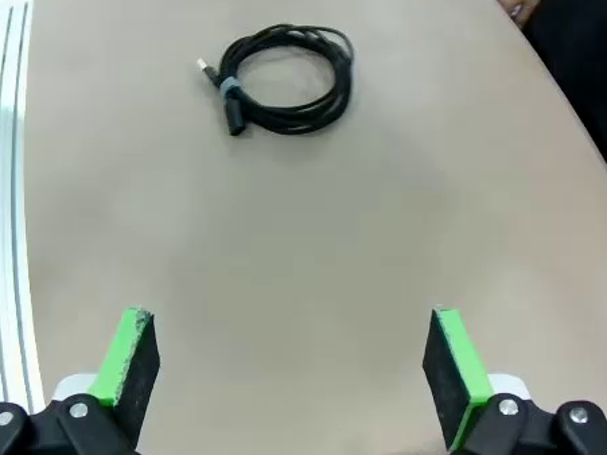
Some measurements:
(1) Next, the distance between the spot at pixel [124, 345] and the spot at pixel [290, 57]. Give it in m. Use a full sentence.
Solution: The spot at pixel [290, 57] lies at a distance from the spot at pixel [124, 345] of about 0.436 m.
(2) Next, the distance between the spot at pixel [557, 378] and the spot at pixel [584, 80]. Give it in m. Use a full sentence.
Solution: The spot at pixel [584, 80] lies at a distance from the spot at pixel [557, 378] of about 0.408 m.
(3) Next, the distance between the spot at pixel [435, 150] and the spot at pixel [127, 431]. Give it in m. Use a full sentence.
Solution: The spot at pixel [127, 431] lies at a distance from the spot at pixel [435, 150] of about 0.417 m.
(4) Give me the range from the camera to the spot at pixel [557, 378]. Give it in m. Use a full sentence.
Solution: Relative to the camera, the spot at pixel [557, 378] sits at a depth of 0.373 m.
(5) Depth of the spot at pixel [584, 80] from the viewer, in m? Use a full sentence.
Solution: The spot at pixel [584, 80] is at a depth of 0.561 m.
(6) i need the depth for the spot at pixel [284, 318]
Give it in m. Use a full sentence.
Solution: The estimated depth of the spot at pixel [284, 318] from the camera is 0.378 m.
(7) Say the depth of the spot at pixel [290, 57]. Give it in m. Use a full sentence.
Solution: The camera sees the spot at pixel [290, 57] at a depth of 0.494 m.
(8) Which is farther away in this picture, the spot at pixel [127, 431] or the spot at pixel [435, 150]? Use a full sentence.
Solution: Of the pair the spot at pixel [127, 431] and the spot at pixel [435, 150], the one farther out is the spot at pixel [435, 150].
